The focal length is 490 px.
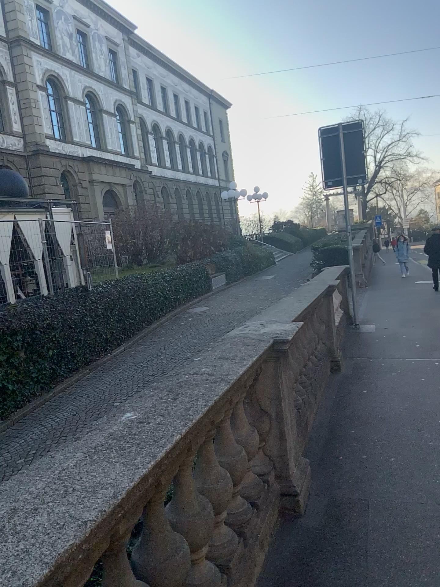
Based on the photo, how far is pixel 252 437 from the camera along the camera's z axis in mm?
2654

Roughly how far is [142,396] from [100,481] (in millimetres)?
602

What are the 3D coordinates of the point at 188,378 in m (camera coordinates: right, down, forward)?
(-0.12, 0.36, 1.90)

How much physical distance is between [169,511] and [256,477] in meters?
1.01

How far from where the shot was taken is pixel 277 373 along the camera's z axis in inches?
113

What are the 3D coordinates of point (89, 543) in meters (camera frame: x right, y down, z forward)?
(-0.27, 0.54, 1.01)

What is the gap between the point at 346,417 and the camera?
424 centimetres

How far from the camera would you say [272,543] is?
2.55 metres

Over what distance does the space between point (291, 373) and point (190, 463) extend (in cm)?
185

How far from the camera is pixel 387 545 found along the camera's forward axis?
247 cm

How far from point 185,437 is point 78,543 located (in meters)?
0.58

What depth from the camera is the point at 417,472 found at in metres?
3.19

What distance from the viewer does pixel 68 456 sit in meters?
1.24

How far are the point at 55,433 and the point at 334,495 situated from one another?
212 centimetres

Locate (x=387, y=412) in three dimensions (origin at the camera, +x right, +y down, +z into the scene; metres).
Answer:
(1.48, 1.11, 4.27)

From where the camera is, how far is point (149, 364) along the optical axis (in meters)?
2.21

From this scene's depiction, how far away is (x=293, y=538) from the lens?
2582 millimetres
